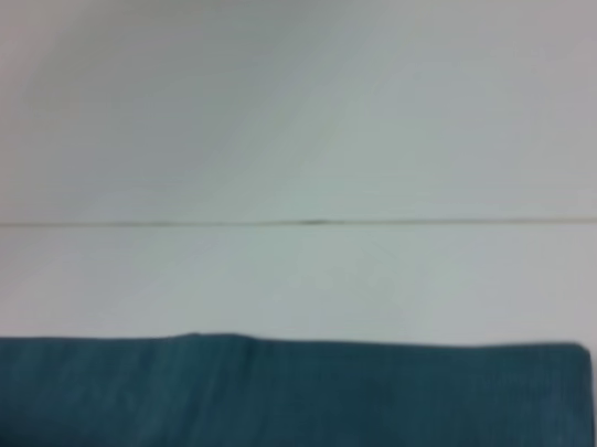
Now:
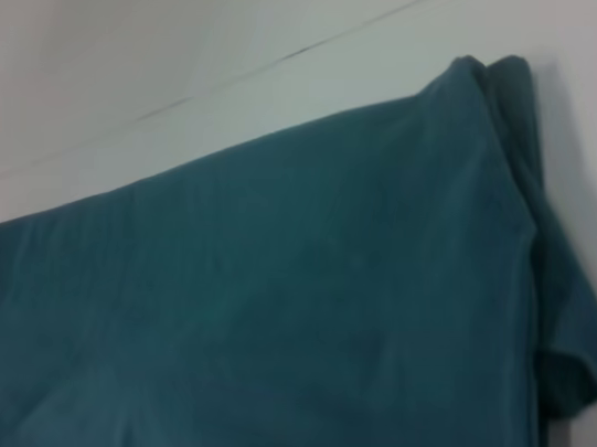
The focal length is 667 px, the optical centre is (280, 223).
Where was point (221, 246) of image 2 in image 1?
[173, 434]
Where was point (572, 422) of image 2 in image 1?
out of view
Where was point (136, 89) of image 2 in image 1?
[113, 188]
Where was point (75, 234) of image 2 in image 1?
out of view
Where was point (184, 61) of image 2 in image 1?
[178, 178]
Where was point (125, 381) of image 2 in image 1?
out of view
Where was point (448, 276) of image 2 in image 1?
out of view
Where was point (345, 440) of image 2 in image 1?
out of view
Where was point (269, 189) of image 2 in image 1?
[249, 379]
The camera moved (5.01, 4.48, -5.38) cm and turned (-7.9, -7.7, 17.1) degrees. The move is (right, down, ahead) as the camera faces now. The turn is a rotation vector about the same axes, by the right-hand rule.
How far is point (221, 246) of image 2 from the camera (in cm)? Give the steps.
Same point in image 1: (173, 434)
Lens distortion: small
Without the rotation = (173, 434) rotated by (7.9, 7.7, -17.1) degrees = (315, 345)
Shift in y = 345 - 246 = 99 px
Pixels from centre = 345 - 223 = 122 px
Depth = (focal length * move down - pixels from centre * move ahead) / shift = (667 * 4.48 - 122 * (-5.38)) / 99 = (2988.16 - (-656.36)) / 99 = 3644.52 / 99 = 36.8 cm
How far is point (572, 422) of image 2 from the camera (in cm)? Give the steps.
Same point in image 1: out of view, so can't triangulate
Depth: about 22.2 cm
